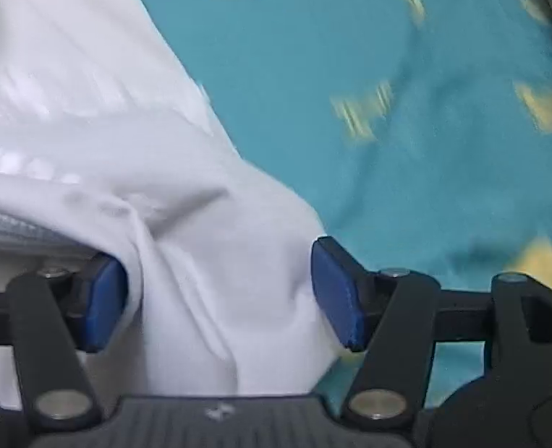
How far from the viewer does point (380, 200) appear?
11.41 inches

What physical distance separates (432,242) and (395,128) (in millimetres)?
97

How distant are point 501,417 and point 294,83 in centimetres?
30.6

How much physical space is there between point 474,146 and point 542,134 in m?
0.067

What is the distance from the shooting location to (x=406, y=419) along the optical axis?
0.201 feet

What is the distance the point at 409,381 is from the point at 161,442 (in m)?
0.033

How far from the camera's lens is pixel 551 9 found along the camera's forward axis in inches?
18.54

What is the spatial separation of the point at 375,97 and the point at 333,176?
82 mm

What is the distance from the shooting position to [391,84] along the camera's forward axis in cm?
35.9

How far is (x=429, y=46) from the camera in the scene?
41.4 cm

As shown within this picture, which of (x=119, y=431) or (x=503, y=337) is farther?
(x=503, y=337)

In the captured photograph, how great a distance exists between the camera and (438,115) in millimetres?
361

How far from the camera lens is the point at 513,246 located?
0.965 ft

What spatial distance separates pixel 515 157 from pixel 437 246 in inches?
5.32

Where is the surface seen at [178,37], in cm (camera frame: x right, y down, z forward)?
(-6.7, -12.9, 35.2)

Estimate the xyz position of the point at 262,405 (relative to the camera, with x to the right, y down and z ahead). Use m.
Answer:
(-0.001, 0.022, 0.063)

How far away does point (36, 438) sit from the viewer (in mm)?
56

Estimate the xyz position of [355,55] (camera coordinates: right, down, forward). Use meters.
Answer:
(0.059, -0.120, 0.374)

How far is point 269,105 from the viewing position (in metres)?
0.324
